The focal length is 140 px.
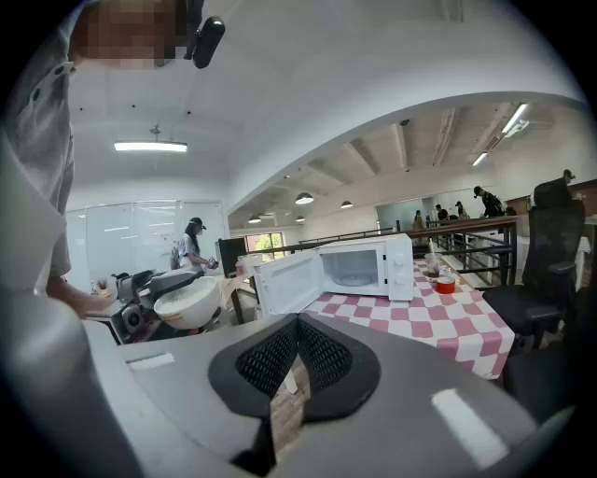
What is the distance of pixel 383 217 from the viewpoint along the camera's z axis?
483.8 cm

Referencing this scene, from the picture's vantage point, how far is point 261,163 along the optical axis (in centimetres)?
224.8

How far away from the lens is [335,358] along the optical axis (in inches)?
2.56

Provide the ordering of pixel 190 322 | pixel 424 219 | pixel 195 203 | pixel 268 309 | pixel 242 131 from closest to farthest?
1. pixel 190 322
2. pixel 268 309
3. pixel 242 131
4. pixel 195 203
5. pixel 424 219

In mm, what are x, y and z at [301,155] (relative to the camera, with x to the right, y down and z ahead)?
(18, -1122, 1693)

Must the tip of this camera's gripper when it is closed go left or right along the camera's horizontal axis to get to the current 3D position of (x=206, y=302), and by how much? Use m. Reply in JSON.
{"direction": "left", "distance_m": 0.132}

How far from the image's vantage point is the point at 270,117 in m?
1.95

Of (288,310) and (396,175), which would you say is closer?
(288,310)

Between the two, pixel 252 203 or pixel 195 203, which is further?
pixel 252 203

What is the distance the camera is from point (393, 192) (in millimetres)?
4424

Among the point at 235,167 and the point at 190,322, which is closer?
the point at 190,322

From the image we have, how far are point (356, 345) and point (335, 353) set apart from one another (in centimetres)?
1.4

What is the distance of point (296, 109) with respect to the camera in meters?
1.63

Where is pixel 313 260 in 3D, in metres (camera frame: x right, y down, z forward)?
(0.066, 0.099, 0.688)

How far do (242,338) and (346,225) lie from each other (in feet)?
18.56

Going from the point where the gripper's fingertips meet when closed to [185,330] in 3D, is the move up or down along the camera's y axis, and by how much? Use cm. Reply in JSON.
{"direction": "down", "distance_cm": 8.1}

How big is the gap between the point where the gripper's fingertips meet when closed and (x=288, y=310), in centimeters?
47.9

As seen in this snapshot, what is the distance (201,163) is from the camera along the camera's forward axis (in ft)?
9.07

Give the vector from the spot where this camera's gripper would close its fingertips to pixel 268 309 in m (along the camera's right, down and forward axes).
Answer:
(-0.103, 0.182, 0.343)

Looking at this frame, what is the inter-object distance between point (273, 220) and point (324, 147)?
4.01m

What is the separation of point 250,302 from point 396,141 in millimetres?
5345

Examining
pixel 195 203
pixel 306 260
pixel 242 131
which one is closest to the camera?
pixel 306 260

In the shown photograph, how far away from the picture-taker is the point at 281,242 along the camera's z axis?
5.33m

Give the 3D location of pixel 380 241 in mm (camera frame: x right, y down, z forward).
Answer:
(322, 2, 528)

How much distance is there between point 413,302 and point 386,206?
210.58 inches

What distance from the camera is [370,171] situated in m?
4.47

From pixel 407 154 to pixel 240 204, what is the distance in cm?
499.5
